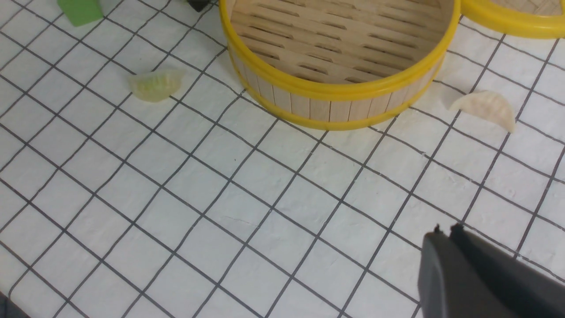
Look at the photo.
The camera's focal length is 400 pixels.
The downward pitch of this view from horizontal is 65°.
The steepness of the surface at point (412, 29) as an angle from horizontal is 12°.
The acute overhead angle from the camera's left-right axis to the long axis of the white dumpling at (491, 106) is 28°.
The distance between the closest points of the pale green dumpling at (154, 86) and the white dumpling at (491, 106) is 27.0 cm.
